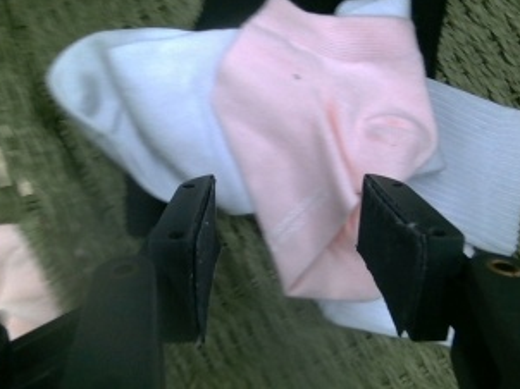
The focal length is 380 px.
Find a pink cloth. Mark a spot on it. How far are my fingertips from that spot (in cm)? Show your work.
Where the fingertips would meet: pixel (285, 203), depth ≈ 11.2 cm
Pink cloth: pixel (321, 97), depth ≈ 14.8 cm
Forward = object depth − fingertip depth = 14.8 − 11.2 = 3.6 cm
Right of the fingertips ≈ 1.7 cm
Down from the fingertips ≈ -4.0 cm
Total distance = √(forward² + right² + down²) = √(3.6² + 1.7² + (-4.0)²) = 5.6 cm
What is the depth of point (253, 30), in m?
0.15
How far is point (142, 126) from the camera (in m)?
0.16
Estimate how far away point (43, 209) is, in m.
0.14
